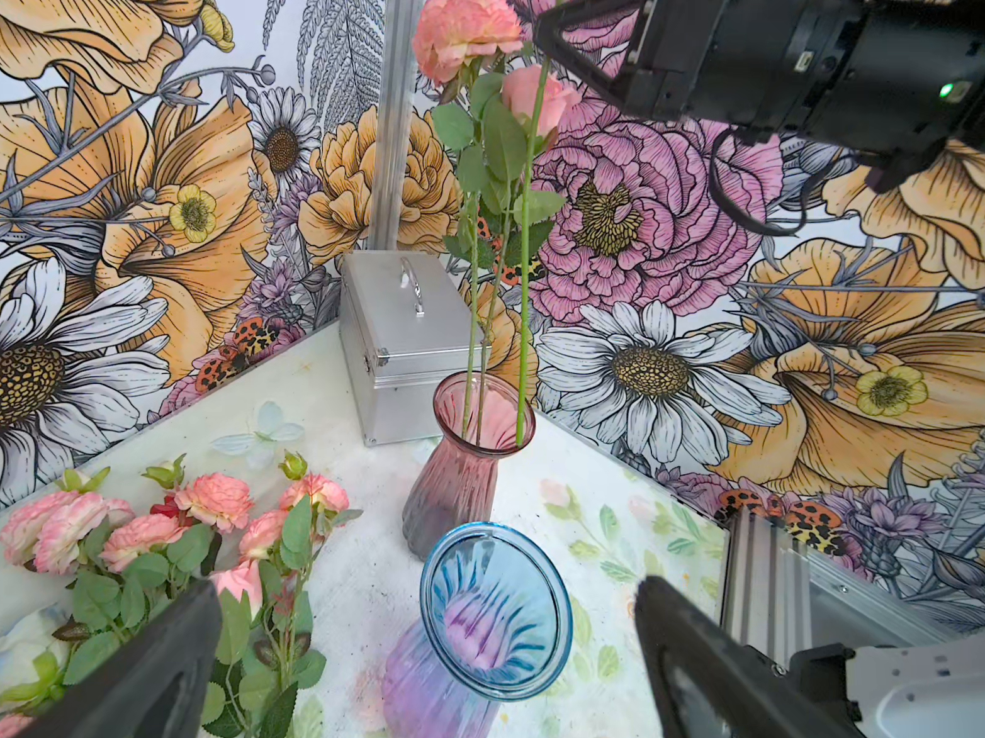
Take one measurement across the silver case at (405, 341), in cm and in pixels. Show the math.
Real size ≈ 26.9 cm
Edge pixels: (405, 252), (405, 440)
Apparent size = 440 - 252 = 188 px
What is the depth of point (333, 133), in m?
0.628
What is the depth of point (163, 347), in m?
0.557
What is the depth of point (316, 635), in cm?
43.2
